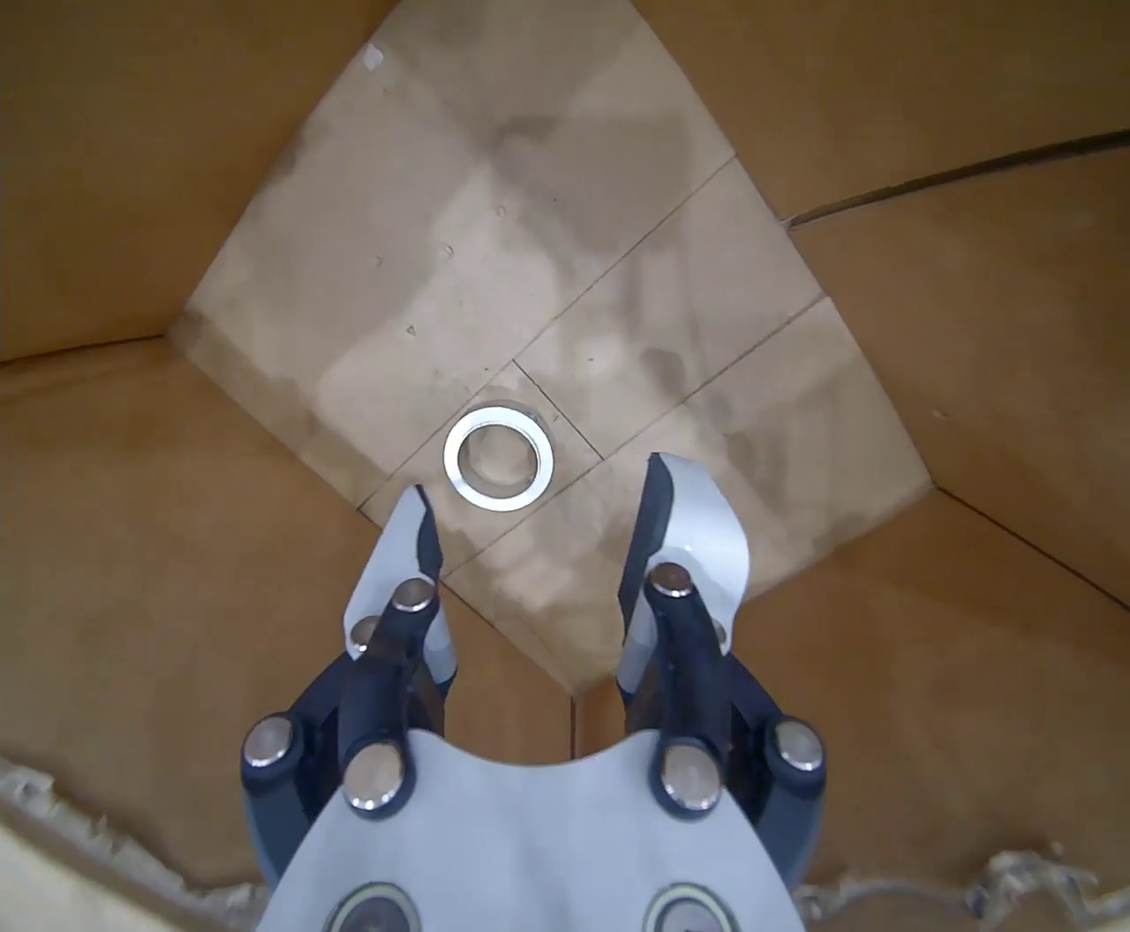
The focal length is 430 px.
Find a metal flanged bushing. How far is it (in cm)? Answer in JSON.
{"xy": [496, 496], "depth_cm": 20.7}
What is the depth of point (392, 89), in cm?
14.5
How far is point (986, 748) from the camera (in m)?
0.12
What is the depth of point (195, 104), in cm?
10.5
